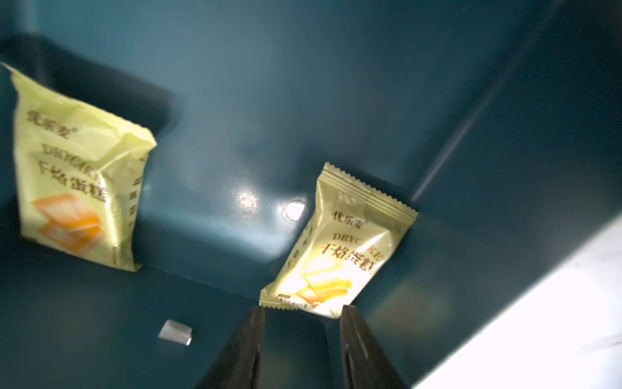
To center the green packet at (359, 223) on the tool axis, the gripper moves 25mm right and 31mm up.
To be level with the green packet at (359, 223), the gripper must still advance 23mm.
